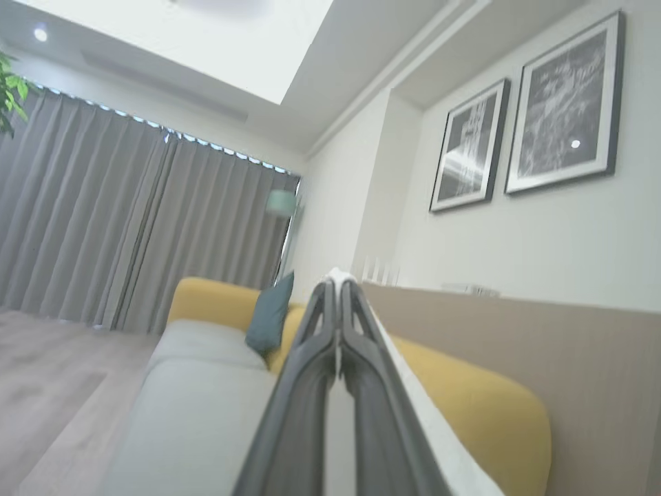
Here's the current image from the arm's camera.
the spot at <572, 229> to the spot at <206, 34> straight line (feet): 8.9
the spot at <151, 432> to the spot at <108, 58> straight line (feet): 11.7
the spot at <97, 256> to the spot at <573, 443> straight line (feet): 12.3
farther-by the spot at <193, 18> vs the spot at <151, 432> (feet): 5.4
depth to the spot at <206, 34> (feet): 8.3
